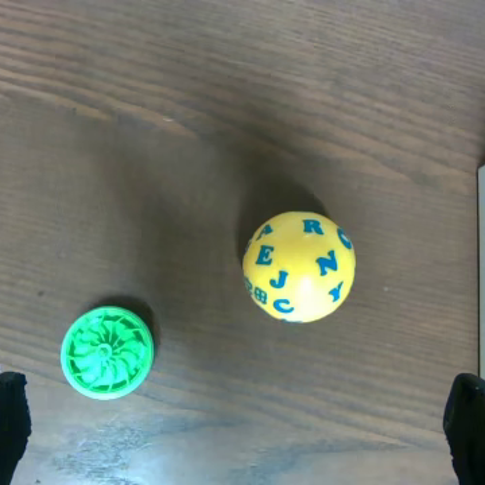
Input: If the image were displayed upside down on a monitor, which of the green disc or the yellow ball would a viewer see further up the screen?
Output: The green disc
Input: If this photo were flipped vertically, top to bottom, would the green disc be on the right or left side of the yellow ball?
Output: Left
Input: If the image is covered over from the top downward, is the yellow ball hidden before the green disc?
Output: Yes
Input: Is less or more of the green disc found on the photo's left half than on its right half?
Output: More
